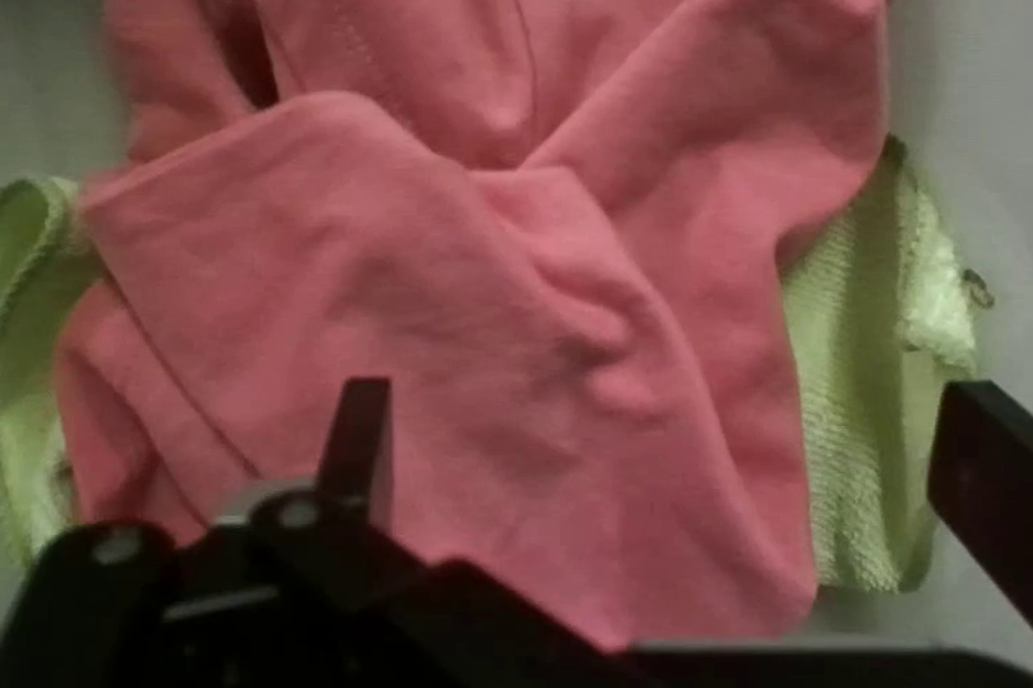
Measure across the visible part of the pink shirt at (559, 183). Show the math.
True span ≈ 15.5 cm
Edge pixels: (132, 126), (824, 219)
Span in pixels = √((824 − 132)² + (219 − 126)²) = 698 px
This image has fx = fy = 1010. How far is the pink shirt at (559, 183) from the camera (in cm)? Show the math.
Distance from the camera = focal length × true span / span in pixels = 1010 × 15.5 / 698 = 22.4 cm
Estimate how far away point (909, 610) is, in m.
0.257
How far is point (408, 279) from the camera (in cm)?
18.2
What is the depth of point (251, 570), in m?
0.112
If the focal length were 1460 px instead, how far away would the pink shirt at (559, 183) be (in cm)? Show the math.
Distance from the camera = focal length × true span / span in pixels = 1460 × 15.5 / 698 = 32.4 cm
